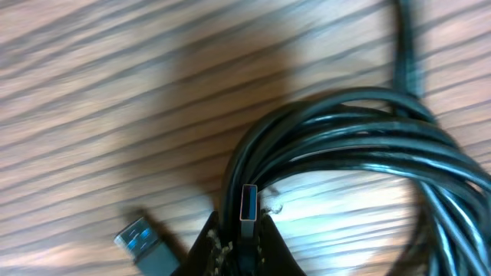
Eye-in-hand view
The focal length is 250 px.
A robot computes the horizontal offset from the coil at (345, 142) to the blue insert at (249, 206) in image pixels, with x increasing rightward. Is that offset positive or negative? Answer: Negative.
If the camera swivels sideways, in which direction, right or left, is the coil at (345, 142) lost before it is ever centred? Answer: Left.
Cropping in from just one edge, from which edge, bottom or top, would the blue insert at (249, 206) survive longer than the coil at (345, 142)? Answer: Top.
